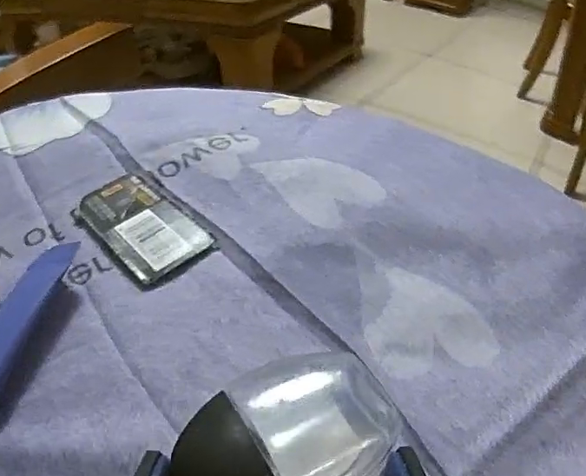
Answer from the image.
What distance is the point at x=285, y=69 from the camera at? around 178.3 centimeters
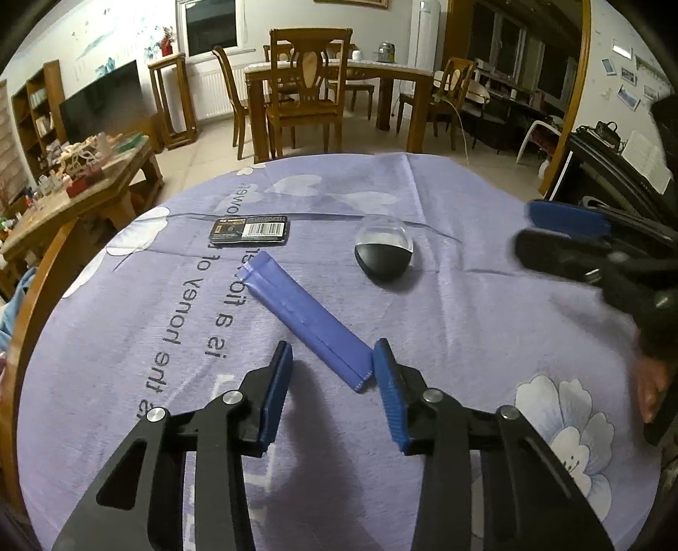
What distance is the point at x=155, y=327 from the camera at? around 13.1 centimeters
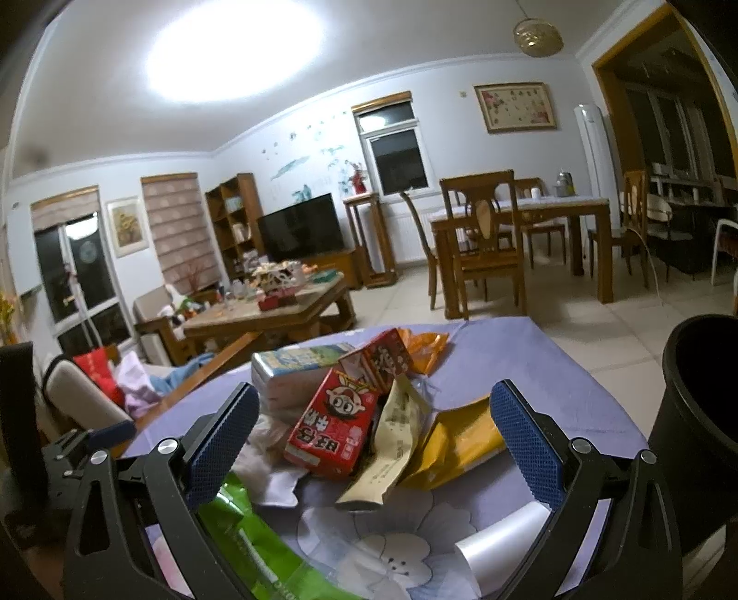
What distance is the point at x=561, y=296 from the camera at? around 193.8 centimeters
